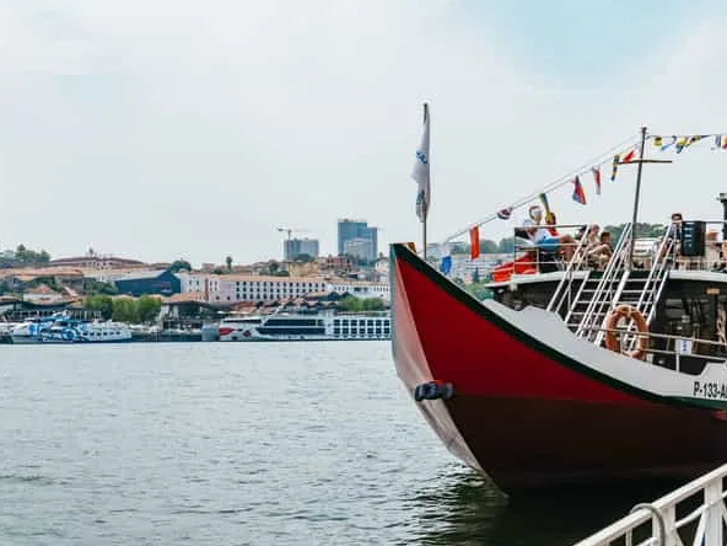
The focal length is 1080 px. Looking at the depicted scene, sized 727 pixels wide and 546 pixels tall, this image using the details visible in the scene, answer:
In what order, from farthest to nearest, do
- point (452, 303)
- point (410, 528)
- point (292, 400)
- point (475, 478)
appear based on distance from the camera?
point (292, 400) → point (475, 478) → point (410, 528) → point (452, 303)

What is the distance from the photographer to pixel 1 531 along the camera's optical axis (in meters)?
16.9

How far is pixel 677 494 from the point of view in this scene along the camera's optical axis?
5.98 meters

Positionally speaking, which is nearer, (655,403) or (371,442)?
(655,403)

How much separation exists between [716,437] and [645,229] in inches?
420

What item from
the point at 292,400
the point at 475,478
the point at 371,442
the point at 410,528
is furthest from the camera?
the point at 292,400

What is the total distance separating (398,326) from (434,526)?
13.9ft

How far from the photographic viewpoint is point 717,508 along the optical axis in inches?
277

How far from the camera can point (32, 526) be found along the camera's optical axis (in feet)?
57.0

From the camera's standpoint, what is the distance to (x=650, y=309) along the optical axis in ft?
57.1

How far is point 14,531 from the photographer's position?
1690 centimetres

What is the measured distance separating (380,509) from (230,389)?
38.7 meters

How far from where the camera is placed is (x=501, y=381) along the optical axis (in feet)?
45.3

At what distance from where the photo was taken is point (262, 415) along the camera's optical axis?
39163mm

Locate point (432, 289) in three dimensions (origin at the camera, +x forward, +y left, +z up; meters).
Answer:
(13.29, -0.85, -0.20)

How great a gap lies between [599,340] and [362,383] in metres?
46.6

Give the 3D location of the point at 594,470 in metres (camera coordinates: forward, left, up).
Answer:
(14.95, -3.18, -2.71)

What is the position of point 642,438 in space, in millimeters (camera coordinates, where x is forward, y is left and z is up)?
(14803, -3796, -2245)

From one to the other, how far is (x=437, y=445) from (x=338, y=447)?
269 cm

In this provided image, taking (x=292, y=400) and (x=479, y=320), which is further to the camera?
(x=292, y=400)

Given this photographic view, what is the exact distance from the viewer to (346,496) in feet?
66.2

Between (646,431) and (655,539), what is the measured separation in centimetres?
910
